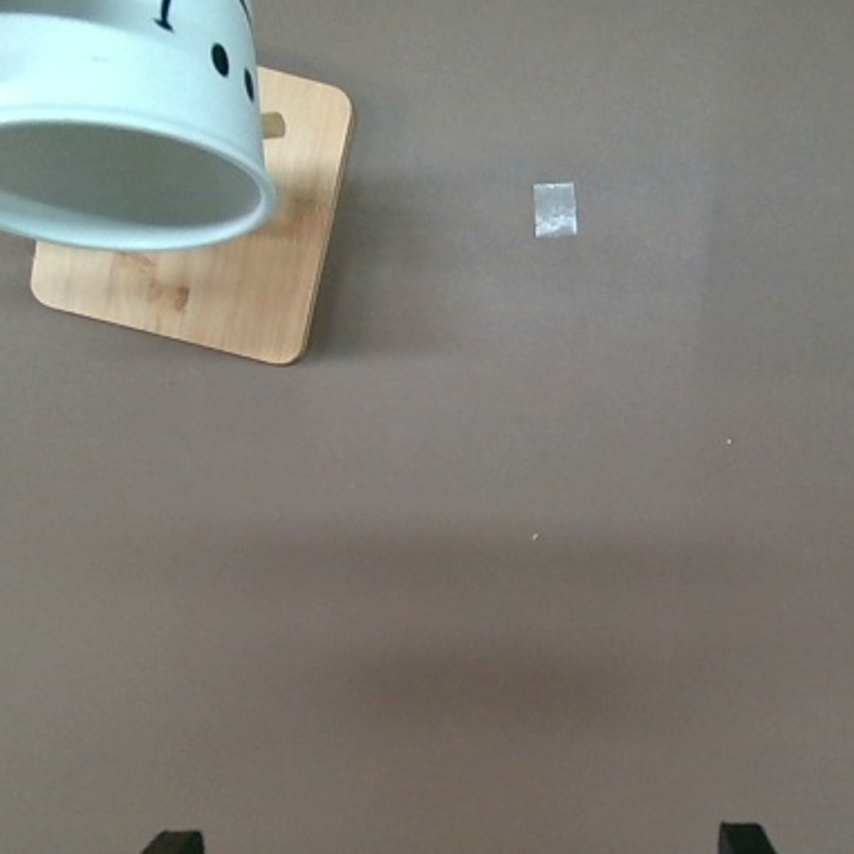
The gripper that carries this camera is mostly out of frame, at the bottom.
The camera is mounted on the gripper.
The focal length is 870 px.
<question>Before grasping the white smiley cup, should you move the gripper right?
[A] No
[B] Yes</question>
<answer>A</answer>
<question>Would the white smiley cup remain out ahead of the end effector after it moves 9 cm forward?
[A] No
[B] Yes</question>
<answer>A</answer>
